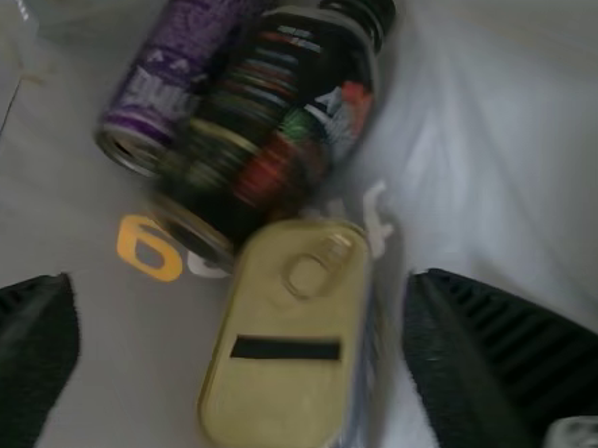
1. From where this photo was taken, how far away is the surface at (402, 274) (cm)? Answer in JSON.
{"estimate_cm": 26.2}
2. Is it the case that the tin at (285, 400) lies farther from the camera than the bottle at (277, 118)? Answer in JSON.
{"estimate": false}
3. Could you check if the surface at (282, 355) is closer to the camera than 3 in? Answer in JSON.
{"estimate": false}
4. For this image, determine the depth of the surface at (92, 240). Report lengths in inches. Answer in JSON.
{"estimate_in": 11.6}
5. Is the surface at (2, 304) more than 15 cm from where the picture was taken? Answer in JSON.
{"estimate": false}
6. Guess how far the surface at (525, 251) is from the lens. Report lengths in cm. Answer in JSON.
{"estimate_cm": 25.8}
